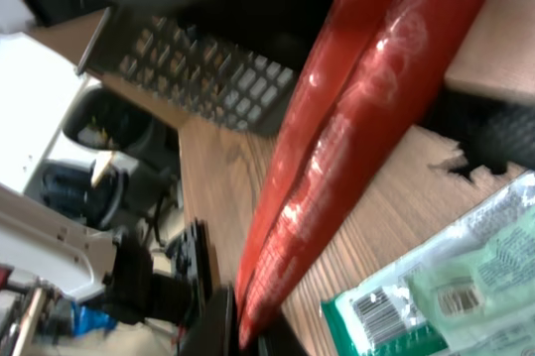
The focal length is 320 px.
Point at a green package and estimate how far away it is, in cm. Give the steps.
Position in the image: (490, 287)
Edge pixels: (487, 243), (530, 315)
Apparent size = sqrt((530 - 487)^2 + (315 - 243)^2) = 84 px
Physical size ≈ 4.8 cm
Depth = focal length * physical size / apparent size = 320 * 4.8 / 84 = 18.3 cm
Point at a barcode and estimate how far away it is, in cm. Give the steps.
Position in the image: (373, 307)
Edge pixels: (363, 324), (395, 308)
Apparent size = sqrt((395 - 363)^2 + (324 - 308)^2) = 36 px
Physical size ≈ 2.9 cm
Depth = focal length * physical size / apparent size = 320 * 2.9 / 36 = 25.8 cm
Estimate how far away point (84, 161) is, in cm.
263.9
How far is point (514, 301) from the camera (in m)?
0.180
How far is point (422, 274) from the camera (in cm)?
22.0
